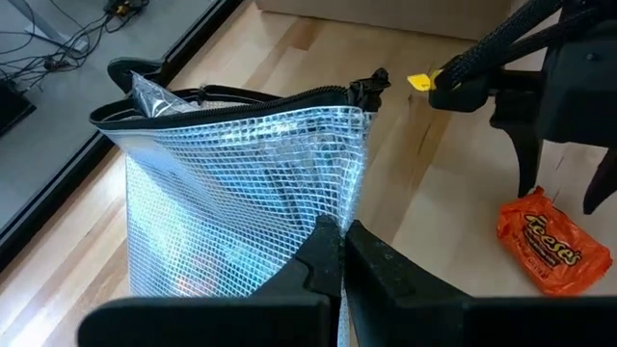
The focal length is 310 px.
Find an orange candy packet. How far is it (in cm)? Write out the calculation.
Position in the image: (564, 259)
Opposite edges: (524, 268), (571, 221)
Span in pixels = √((571 − 524)² + (268 − 221)²) = 66 px
Real span ≈ 4.7 cm
Distance from the camera = focal length × real span ÷ span in pixels = 310 × 4.7 ÷ 66 = 22.1 cm
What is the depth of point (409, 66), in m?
0.34
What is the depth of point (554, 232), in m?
0.22
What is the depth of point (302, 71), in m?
0.37
